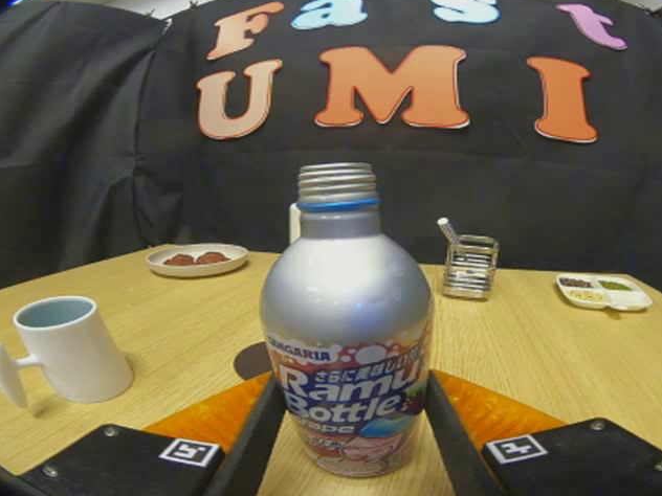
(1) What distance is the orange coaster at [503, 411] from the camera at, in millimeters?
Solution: 101 millimeters.
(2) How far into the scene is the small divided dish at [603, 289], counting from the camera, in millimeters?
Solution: 487 millimeters.
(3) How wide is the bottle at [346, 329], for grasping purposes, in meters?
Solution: 0.059 meters.
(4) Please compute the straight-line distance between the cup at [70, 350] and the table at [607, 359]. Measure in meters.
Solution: 0.508 meters.
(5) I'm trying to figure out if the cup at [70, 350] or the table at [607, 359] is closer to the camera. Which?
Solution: The cup.
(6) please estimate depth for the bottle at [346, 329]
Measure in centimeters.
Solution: 10.4 centimeters.
